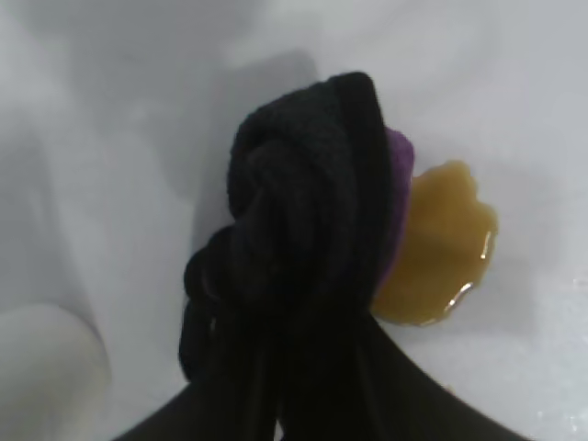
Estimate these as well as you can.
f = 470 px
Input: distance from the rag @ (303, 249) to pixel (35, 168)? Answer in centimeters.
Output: 9.5 centimetres
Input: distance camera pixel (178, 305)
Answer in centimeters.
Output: 13.4 centimetres
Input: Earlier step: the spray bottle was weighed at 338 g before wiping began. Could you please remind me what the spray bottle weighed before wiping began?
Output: 338 g.
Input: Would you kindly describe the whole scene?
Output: A crumpled dark cloth with a purple edge is in the middle of a pale surface, next to a shiny amber-brown puddle. A blurry, rounded white shape is at the lower left, and the bottom of the view is dark.
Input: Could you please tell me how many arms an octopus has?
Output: An octopus has eight arms.
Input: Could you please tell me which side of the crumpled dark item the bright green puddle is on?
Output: Right side, but it's amber-brown, not green.
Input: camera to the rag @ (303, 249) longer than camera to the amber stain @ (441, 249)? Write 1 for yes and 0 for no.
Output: 0
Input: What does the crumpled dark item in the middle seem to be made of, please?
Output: Soft fabric.
